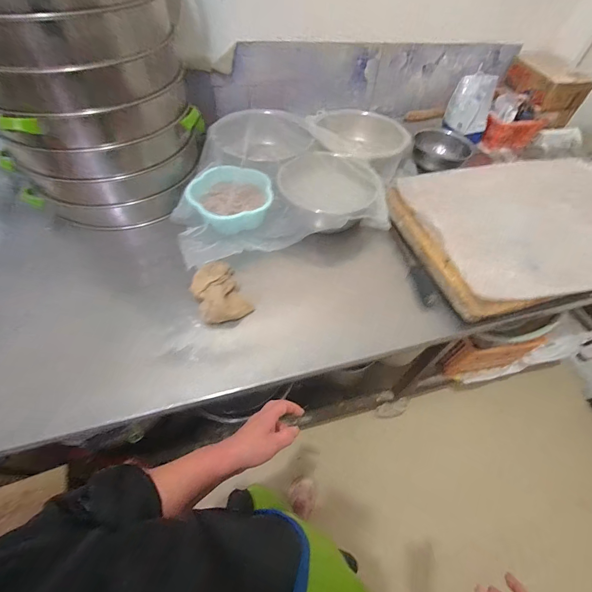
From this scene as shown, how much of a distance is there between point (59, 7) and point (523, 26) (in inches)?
79.61

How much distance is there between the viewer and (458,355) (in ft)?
4.007

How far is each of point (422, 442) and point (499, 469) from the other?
0.366 m

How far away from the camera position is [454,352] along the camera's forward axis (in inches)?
48.28

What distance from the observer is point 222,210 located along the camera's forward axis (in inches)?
40.57

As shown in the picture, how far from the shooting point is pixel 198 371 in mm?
744

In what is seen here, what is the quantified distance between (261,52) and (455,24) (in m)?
1.134

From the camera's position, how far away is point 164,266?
1169 millimetres

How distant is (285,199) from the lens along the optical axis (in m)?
0.933

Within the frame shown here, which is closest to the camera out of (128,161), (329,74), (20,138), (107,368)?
(20,138)

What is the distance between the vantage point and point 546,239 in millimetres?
912

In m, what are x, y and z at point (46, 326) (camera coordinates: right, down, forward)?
(-0.822, 0.102, 0.996)

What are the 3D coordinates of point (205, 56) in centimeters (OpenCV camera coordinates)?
(-34.4, -91.0, 114.8)

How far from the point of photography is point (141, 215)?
105.3 cm

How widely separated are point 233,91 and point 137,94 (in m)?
0.573

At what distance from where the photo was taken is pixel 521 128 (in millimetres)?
1408

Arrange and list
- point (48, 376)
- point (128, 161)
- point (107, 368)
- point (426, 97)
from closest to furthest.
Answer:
1. point (128, 161)
2. point (48, 376)
3. point (107, 368)
4. point (426, 97)

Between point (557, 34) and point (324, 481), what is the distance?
7.988 ft

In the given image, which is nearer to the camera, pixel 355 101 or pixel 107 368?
pixel 107 368

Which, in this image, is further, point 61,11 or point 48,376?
point 48,376

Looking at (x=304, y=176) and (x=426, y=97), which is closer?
(x=304, y=176)

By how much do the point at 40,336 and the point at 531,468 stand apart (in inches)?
84.71

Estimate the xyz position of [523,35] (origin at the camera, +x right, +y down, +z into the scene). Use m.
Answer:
(1.164, -1.333, 1.544)
